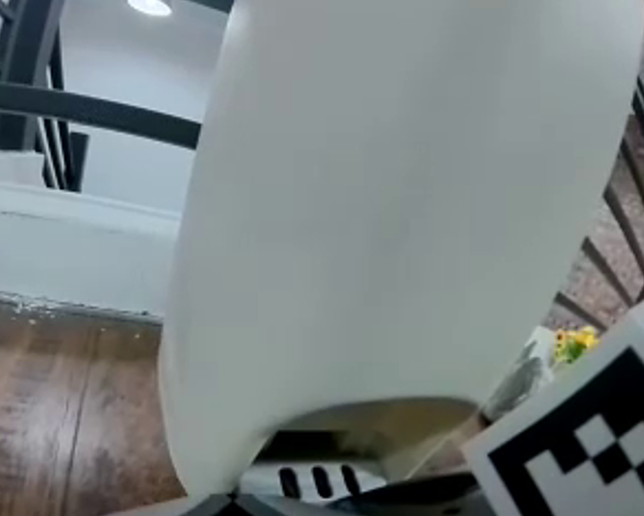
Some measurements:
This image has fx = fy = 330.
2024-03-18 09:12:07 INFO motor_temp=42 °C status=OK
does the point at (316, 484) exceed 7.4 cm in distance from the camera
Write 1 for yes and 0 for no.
1

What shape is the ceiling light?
The ceiling light looks like a rounded oval.

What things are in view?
Large pale object, wooden floor, dark railings, yellow flowers, black-and-white marker, ceiling light

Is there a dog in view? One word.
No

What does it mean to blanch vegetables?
Boil briefly, then chill in ice water

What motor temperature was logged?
42 °C

